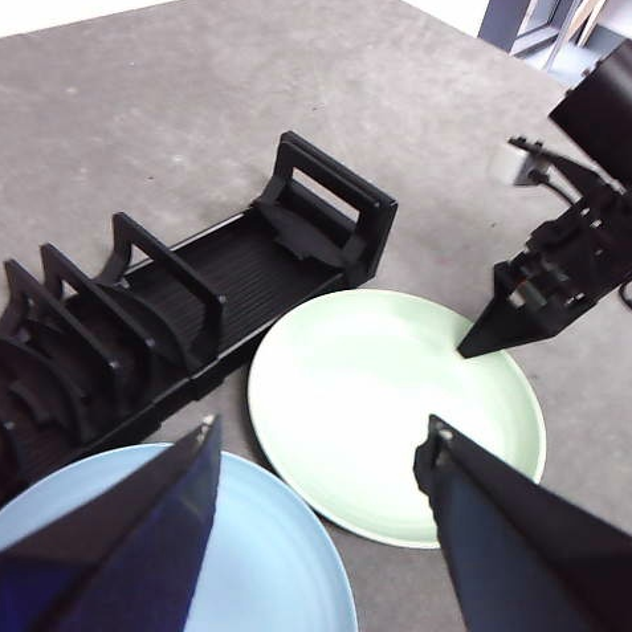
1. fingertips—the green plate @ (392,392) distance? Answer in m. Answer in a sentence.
The Euclidean distance from the gripper fingertips to the green plate @ (392,392) is 0.305 m.
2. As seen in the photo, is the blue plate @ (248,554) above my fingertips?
No.
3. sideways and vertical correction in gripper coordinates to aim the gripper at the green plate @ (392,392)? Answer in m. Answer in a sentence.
To line the gripper up with the green plate @ (392,392) in its own frame, it should move 0.049 m right and 0.132 m down.
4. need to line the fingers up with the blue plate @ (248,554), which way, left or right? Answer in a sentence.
The blue plate @ (248,554) lies to the gripper's left.
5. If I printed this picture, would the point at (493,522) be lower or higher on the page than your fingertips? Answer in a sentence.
In the picture, the point at (493,522) appears lower than the fingertips.
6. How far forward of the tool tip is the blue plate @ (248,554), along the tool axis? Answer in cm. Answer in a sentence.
The gripper's remaining advance to be level with the blue plate @ (248,554) is 15.2 cm.
